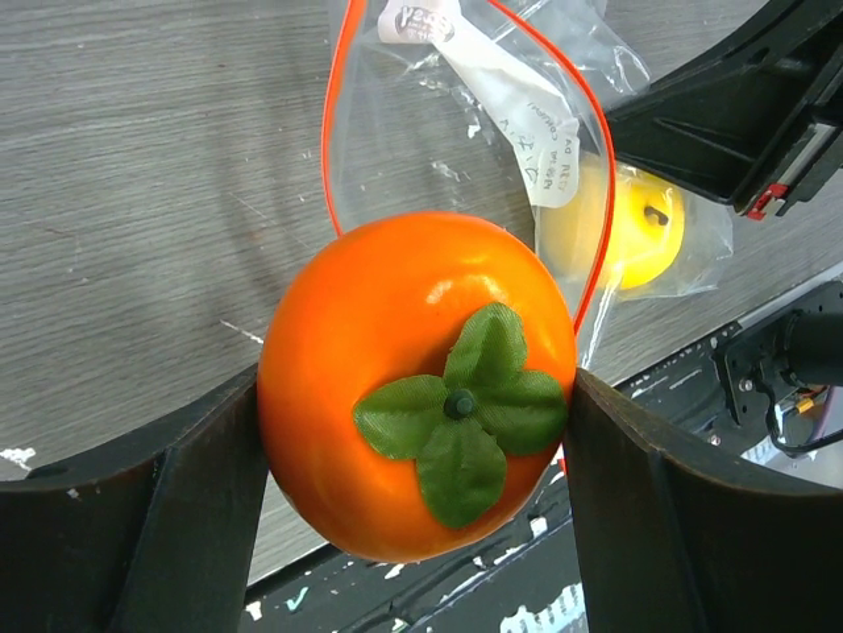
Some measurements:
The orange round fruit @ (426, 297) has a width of 73 millimeters.
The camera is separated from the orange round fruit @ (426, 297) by 111 millimeters.
